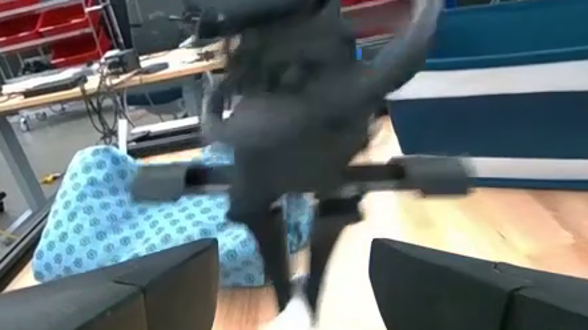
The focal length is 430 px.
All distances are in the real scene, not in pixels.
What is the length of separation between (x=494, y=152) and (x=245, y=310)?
265 millimetres

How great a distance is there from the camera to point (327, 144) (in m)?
0.172

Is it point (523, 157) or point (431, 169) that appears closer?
point (431, 169)

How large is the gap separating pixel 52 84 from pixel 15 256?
188.6cm

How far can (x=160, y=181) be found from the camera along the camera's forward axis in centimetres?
23.5

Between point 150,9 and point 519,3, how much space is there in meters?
2.676

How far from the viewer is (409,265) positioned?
89 mm

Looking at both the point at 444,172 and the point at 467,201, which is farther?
the point at 467,201

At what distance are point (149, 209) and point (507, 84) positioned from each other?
1.090ft

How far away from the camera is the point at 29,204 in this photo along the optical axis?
2.572 metres

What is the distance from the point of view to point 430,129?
420mm

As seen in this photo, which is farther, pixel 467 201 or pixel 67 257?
pixel 467 201

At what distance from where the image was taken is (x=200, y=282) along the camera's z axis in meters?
0.088

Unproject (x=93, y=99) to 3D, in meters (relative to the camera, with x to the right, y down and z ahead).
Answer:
(-0.906, -0.298, 1.889)

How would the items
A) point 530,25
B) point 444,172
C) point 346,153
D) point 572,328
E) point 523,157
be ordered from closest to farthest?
point 572,328 → point 346,153 → point 444,172 → point 523,157 → point 530,25

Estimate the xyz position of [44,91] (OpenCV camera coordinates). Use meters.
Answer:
(-1.185, -0.352, 1.963)

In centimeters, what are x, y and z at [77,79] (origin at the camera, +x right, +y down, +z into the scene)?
(-103.3, -41.1, 199.2)

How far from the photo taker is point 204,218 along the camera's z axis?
379 millimetres

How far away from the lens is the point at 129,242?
0.372 metres

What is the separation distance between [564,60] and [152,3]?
286.9 cm

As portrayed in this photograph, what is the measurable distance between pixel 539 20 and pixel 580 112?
252 millimetres

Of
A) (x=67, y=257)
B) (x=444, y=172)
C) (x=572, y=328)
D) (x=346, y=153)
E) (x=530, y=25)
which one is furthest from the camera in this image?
(x=530, y=25)

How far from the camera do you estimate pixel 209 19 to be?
0.551ft
